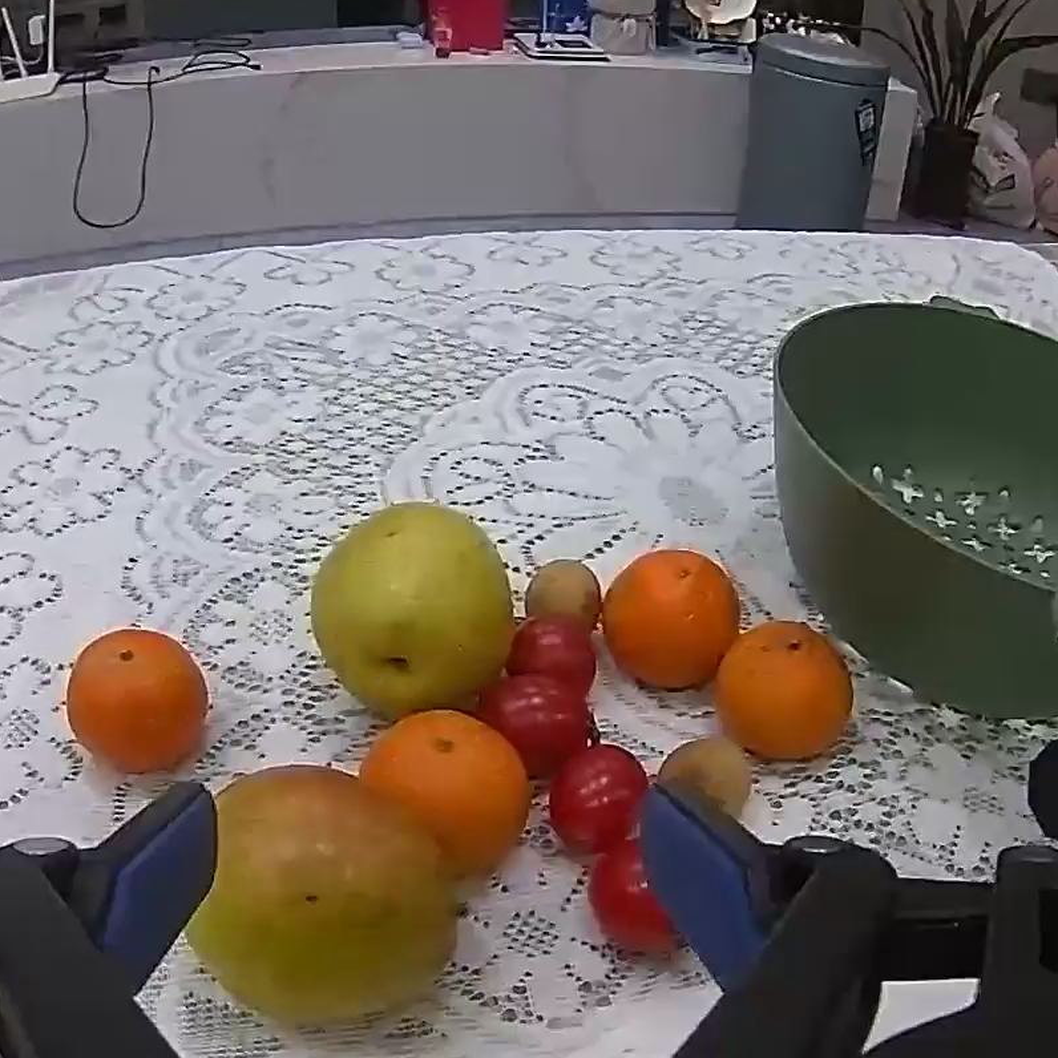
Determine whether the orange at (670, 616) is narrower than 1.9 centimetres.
no
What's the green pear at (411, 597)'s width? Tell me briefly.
About 5.9 centimetres across.
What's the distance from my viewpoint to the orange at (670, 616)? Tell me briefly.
About 30.8 centimetres from the camera.
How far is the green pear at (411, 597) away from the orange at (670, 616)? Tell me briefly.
Straight line: 8.6 centimetres.
